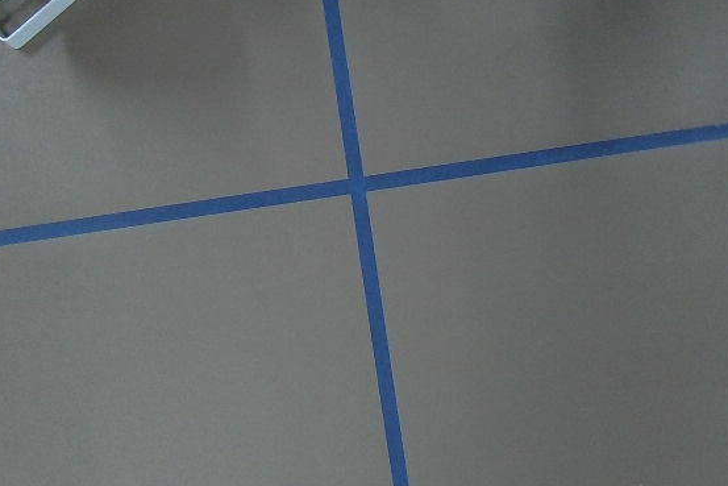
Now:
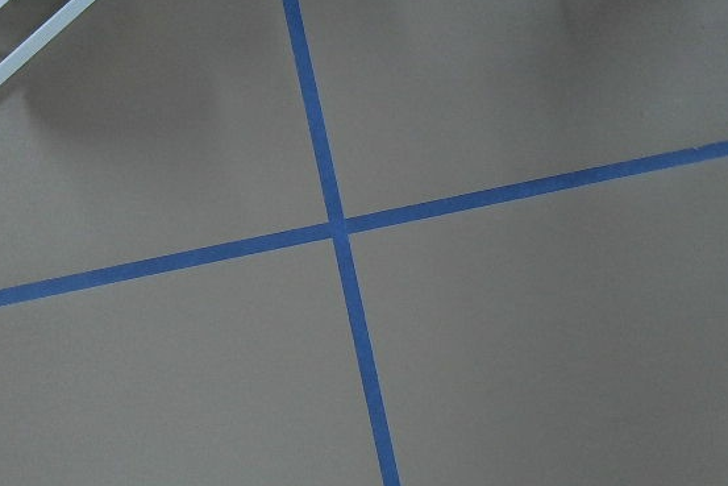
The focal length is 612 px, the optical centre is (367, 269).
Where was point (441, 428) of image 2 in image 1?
[445, 384]
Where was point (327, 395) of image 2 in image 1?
[337, 345]
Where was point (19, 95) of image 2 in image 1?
[59, 39]
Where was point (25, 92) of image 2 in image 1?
[65, 37]
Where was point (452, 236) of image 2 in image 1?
[468, 199]
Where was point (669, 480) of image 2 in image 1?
[664, 449]
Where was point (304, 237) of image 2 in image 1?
[324, 192]
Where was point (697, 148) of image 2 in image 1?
[719, 125]
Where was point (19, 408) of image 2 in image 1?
[47, 338]
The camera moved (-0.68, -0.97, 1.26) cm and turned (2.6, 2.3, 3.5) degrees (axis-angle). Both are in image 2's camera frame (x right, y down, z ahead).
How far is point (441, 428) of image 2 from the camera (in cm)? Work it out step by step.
In image 1: (445, 384)
Lens distortion: small
Corrected for the turn = (445, 384) rotated by (-2.6, -2.3, -3.5) degrees = (429, 408)
Parallax in y = 408 - 428 = -20 px
Pixels from centre = 408 - 269 = 139 px
Depth = (focal length · move down - pixels from centre · move ahead) / parallax = (612 · (-0.97) - 139 · 1.26) / (-20) = (-593.64 - 175.14) / (-20) = -768.78 / (-20) = 38.4 cm
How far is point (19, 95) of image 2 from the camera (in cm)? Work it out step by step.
In image 1: (59, 39)
Lens distortion: small
Corrected for the turn = (59, 39) rotated by (-2.6, -2.3, -3.5) degrees = (20, 86)
Parallax in y = 86 - 95 = -9 px, too small to triangulate
Depth ≈ 37.5 cm
